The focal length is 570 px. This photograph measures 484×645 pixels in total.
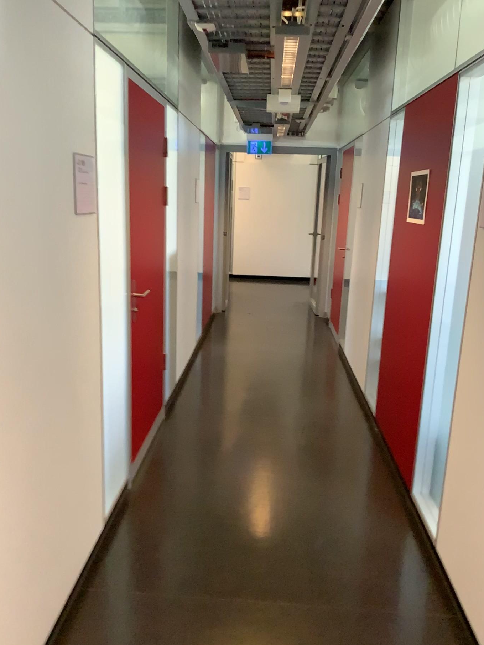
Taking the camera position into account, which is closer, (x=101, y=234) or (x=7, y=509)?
(x=7, y=509)

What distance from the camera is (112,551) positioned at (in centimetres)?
254

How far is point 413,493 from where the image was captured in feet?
9.60

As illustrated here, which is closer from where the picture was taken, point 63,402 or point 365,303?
point 63,402

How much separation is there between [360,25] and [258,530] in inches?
95.6

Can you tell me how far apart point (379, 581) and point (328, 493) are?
74 cm

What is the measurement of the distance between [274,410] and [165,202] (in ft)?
5.71

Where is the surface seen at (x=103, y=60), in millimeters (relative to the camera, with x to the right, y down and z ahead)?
(-564, -1070, 2317)

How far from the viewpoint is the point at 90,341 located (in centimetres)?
226

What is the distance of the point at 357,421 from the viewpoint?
13.7 feet

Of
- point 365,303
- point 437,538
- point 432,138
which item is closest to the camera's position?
point 437,538

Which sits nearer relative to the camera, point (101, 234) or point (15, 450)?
point (15, 450)

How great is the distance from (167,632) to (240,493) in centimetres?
105

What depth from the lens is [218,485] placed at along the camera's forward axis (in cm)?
317

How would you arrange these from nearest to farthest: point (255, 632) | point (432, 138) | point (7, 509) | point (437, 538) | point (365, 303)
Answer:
point (7, 509)
point (255, 632)
point (437, 538)
point (432, 138)
point (365, 303)

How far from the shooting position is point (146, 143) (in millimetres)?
3212

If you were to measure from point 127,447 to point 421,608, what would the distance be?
154cm

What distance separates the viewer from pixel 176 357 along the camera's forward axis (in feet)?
14.3

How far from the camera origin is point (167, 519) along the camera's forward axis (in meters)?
2.82

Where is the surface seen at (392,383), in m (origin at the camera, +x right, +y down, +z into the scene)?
(0.92, 0.37, 3.48)

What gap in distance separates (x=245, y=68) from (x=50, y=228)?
1.99m

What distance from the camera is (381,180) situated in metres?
4.34

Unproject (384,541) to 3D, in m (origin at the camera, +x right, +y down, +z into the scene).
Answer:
(0.67, 1.04, 2.70)
